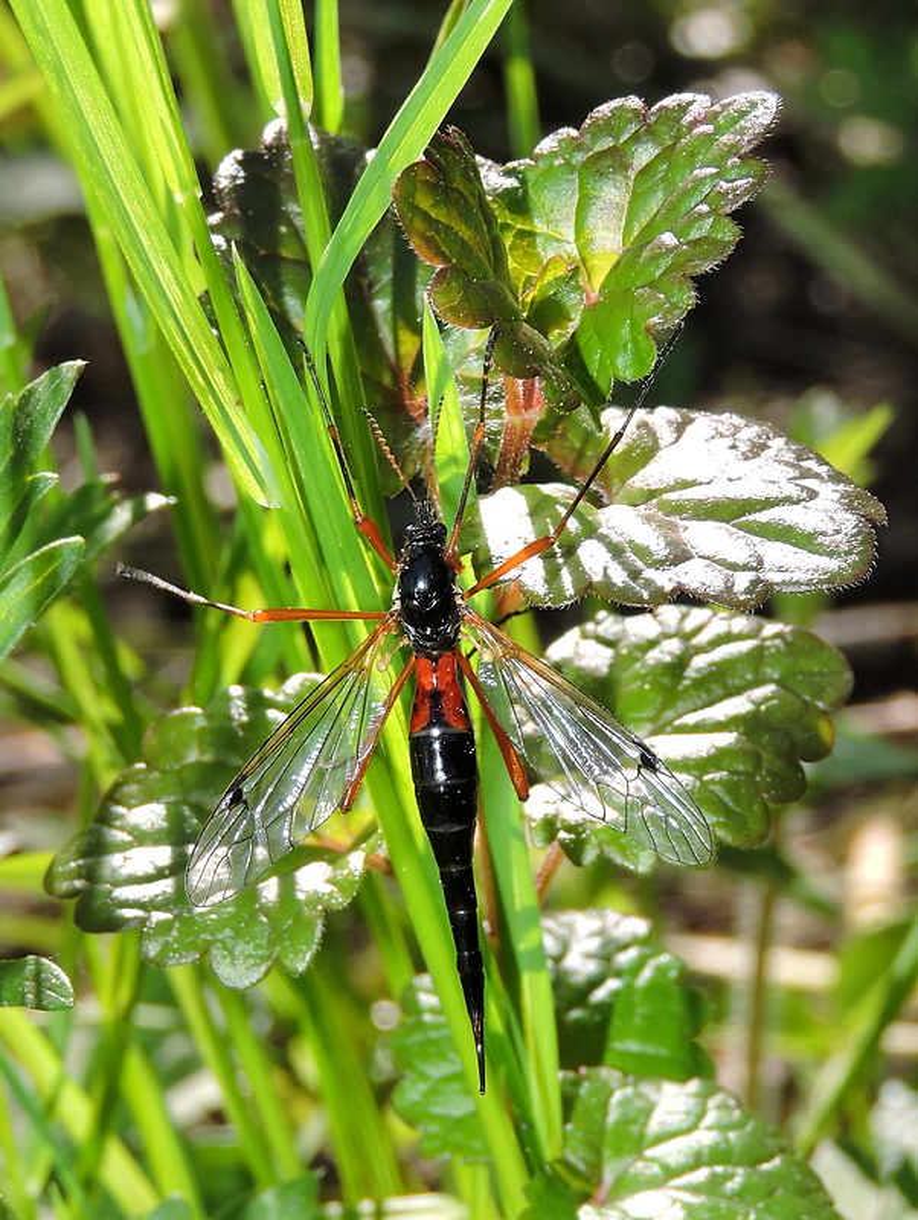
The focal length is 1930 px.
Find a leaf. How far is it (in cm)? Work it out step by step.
Position in the image: (683, 514)
Edges: (470, 523), (882, 511)
Size in the image = sqrt((882 - 470)**2 + (523 - 511)**2) = 412 px
Real size ~ 1.9 cm
Distance from the camera = focal length * real size / size in the image = 1930 * 1.9 / 412 = 8.9 cm
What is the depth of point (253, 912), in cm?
9.4
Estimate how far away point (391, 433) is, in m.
0.10
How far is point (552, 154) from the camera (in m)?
0.09
